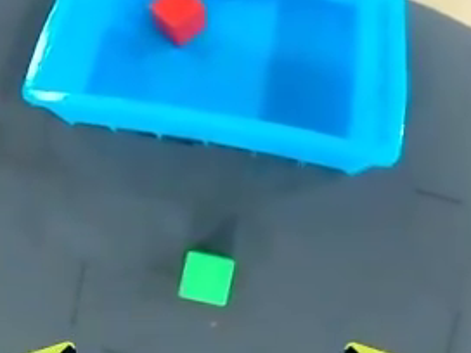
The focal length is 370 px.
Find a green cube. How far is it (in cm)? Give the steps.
Position in the image: (208, 277)
Endpoints: (182, 273), (232, 283)
Size in pixels = sqrt((232 - 182)^2 + (283 - 273)^2) = 51 px
Actual size: about 3.1 cm
Depth = focal length * actual size / size in pixels = 370 * 3.1 / 51 = 22.5 cm
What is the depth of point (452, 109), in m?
0.256
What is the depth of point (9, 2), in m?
0.271
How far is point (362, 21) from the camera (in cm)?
25.2
